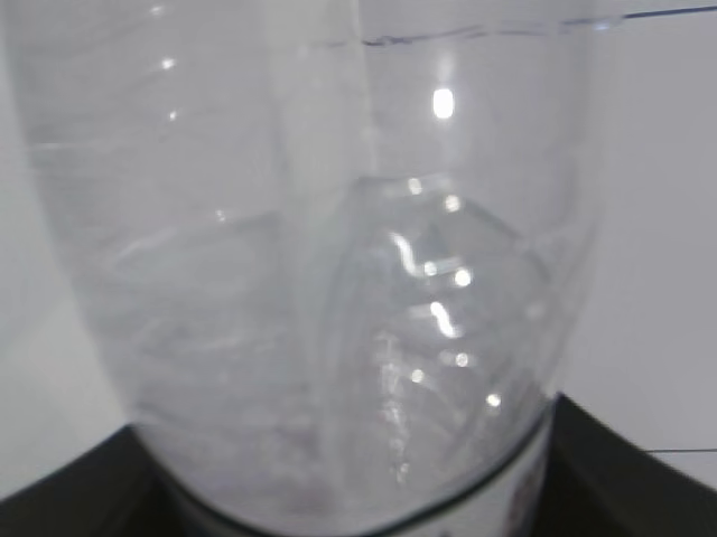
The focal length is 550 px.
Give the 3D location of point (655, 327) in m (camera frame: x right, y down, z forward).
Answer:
(0.175, 0.047, 0.328)

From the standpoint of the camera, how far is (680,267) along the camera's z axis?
1.072 feet

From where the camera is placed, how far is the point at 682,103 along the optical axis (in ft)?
1.069

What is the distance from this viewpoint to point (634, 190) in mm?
331

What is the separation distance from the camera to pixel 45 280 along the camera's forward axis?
13.55 inches

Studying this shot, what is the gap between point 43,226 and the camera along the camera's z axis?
1.133 ft

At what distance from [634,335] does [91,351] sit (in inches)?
14.05

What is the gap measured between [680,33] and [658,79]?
0.096 ft

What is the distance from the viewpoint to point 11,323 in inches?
12.27

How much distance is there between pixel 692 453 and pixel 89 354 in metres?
0.395

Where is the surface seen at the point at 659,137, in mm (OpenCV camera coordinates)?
(177, -66, 329)

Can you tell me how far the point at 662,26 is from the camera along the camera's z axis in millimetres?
329

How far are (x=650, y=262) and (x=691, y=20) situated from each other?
0.144m

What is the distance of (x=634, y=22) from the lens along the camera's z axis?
0.336 metres

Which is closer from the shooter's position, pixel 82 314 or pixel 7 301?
pixel 7 301

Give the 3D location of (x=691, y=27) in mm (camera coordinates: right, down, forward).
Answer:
(194, -129, 324)

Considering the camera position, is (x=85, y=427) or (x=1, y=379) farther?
(x=85, y=427)

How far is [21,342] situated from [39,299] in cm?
3.0

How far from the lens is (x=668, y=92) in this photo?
1.075ft

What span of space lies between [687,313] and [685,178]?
8.0 centimetres
